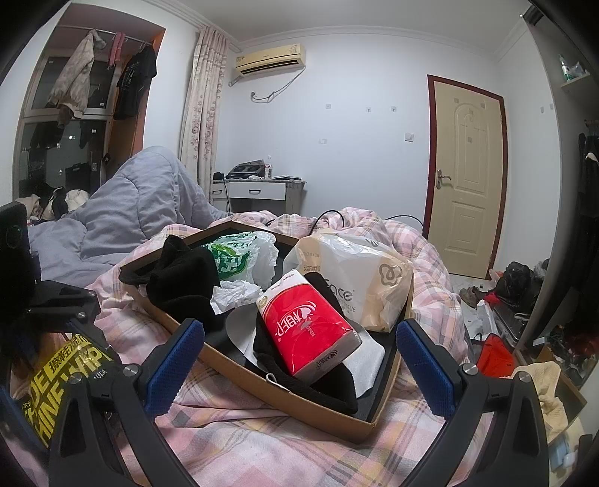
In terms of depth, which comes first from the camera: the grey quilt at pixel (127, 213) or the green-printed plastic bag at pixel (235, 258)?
Of the two, the grey quilt at pixel (127, 213) and the green-printed plastic bag at pixel (235, 258), the one nearest the camera is the green-printed plastic bag.

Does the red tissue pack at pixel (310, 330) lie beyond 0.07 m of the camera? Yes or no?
yes

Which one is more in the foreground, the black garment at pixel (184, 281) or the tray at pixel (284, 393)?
Out of the black garment at pixel (184, 281) and the tray at pixel (284, 393), closest to the camera is the tray.

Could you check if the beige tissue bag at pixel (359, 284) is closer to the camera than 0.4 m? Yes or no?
yes

